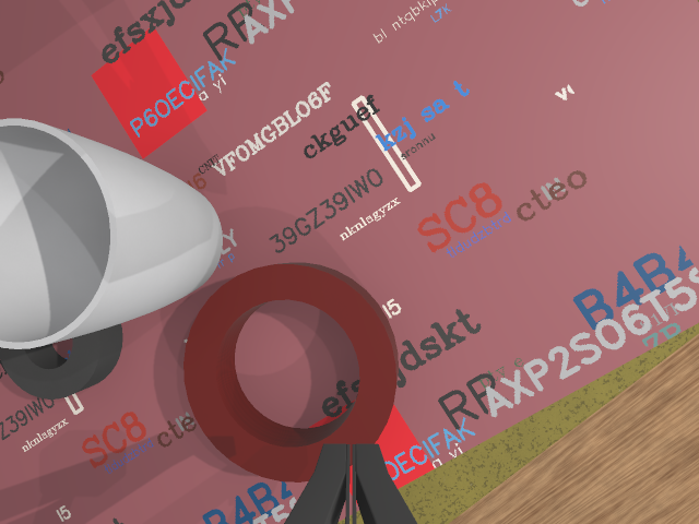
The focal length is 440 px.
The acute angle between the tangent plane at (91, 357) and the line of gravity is 90 deg.
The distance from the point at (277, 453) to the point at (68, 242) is 15cm.
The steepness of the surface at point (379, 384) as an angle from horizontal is 0 deg.
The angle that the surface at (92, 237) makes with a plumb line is 8 deg.
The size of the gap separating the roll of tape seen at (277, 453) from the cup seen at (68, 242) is 1cm.
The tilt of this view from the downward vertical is 9 deg.
